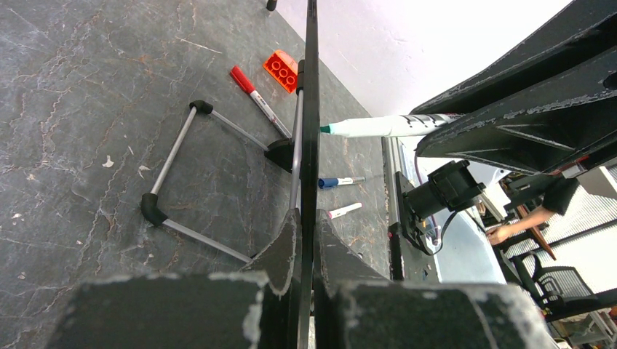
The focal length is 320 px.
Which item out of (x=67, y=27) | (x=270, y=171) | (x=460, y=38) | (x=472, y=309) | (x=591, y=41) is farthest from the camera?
(x=460, y=38)

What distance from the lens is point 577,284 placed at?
8.611ft

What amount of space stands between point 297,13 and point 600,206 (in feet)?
12.296

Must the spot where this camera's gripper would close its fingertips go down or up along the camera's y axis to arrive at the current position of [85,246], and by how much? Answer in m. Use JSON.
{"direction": "down", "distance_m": 0.025}

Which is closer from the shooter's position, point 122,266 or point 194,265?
point 122,266

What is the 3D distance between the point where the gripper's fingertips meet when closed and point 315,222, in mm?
29

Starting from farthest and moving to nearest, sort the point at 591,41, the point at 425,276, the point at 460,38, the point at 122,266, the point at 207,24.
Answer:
the point at 460,38, the point at 425,276, the point at 207,24, the point at 122,266, the point at 591,41

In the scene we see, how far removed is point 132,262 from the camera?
0.671 feet

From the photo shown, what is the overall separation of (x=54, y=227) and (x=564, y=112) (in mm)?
283

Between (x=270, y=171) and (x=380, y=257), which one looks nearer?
(x=270, y=171)

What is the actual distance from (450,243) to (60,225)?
71.8 cm

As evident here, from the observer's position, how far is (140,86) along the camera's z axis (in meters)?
0.289

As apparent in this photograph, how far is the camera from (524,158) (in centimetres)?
17.1

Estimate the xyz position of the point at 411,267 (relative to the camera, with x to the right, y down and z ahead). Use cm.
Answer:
(15.5, 14.7, 50.1)

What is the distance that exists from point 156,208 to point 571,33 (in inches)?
10.01

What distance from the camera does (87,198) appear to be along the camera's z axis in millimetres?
205

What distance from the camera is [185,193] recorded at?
0.264 m

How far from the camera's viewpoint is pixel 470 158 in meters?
0.165

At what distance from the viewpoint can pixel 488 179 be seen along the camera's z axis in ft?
1.733

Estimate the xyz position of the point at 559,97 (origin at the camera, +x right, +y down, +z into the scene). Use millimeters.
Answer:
(103, -33, 131)

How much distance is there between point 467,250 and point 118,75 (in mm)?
810

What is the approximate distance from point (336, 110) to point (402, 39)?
26.3 centimetres

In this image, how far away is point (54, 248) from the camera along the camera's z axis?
0.178 meters

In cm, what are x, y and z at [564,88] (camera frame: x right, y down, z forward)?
(10.6, -3.7, 13.1)

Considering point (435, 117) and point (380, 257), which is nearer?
point (435, 117)

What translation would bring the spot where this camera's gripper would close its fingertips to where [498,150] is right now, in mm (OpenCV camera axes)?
(101, -32, 19)

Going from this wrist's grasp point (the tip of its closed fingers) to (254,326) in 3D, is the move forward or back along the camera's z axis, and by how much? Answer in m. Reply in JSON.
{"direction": "back", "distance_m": 0.118}
